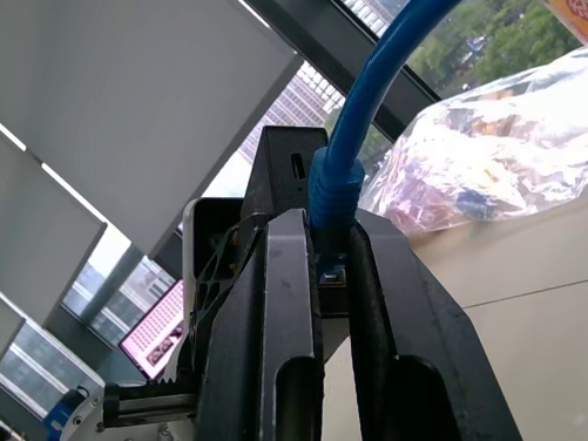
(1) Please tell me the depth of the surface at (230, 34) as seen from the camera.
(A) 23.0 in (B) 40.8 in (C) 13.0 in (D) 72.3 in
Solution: (B) 40.8 in
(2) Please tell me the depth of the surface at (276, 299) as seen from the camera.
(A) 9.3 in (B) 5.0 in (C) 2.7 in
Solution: (C) 2.7 in
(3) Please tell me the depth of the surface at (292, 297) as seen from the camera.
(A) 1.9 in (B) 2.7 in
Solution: (B) 2.7 in
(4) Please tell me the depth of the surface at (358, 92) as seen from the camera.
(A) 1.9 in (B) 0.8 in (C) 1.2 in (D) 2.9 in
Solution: (D) 2.9 in
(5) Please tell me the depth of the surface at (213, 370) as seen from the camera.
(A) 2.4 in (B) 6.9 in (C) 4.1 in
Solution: (A) 2.4 in
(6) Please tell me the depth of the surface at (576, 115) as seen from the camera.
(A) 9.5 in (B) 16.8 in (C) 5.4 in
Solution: (B) 16.8 in
